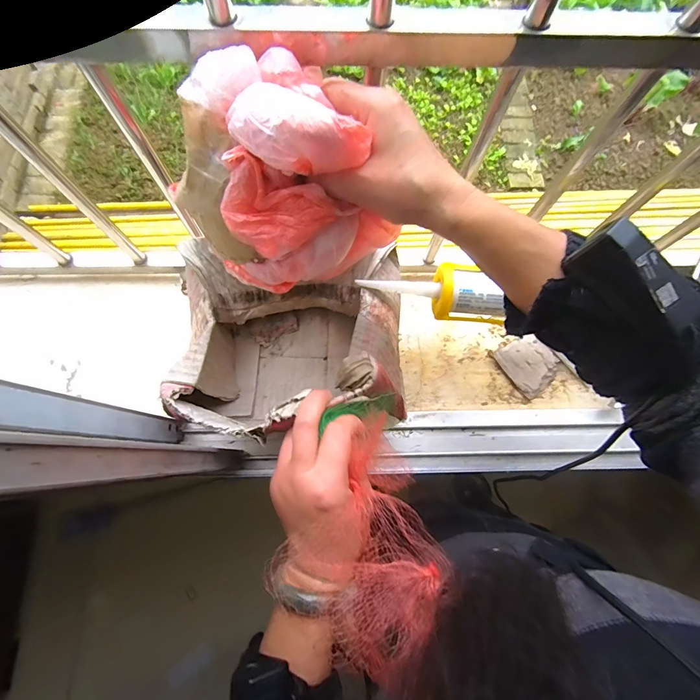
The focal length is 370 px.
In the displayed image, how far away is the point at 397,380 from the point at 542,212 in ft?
0.793

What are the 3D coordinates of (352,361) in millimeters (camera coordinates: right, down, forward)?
(3, 11, 347)

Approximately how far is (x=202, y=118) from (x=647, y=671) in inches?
15.12

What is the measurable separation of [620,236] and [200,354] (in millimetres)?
344

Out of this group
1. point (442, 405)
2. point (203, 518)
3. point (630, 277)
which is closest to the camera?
point (630, 277)

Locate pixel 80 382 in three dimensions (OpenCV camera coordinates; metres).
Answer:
(-0.344, 0.041, 0.467)

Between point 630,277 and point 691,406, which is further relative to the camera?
point 691,406

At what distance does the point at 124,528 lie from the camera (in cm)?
173.6

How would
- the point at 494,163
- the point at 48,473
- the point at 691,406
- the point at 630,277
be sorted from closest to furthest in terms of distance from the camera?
the point at 48,473 → the point at 630,277 → the point at 691,406 → the point at 494,163

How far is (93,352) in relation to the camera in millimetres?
487

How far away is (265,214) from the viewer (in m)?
0.256

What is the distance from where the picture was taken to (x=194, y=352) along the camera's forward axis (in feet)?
1.189

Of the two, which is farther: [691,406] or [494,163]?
[494,163]

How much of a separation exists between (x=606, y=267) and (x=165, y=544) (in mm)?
2322

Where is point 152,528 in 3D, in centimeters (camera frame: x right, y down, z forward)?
(-101.2, 91.6, 187.7)

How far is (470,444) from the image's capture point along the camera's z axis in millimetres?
424

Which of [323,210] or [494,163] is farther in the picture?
[494,163]

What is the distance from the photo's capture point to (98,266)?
52.8 cm

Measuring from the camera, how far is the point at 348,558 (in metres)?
0.260

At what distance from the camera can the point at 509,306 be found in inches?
11.33

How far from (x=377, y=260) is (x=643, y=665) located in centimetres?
36.1

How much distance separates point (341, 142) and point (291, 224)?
6.4 cm

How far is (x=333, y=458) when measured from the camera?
0.271 m
